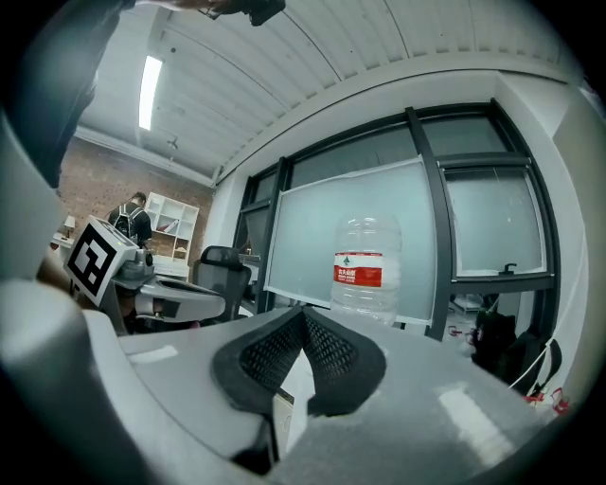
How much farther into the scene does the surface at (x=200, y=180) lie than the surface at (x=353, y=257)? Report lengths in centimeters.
The surface at (x=200, y=180) sits 196.3 cm further back.
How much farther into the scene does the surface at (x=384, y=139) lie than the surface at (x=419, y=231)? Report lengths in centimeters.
The surface at (x=384, y=139) sits 32.8 cm further back.
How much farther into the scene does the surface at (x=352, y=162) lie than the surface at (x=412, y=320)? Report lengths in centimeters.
The surface at (x=352, y=162) sits 59.5 cm further back.
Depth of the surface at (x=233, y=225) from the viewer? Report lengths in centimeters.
Approximately 218.9 cm.
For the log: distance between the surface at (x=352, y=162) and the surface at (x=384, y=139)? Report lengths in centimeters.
Straight line: 40.3 cm.
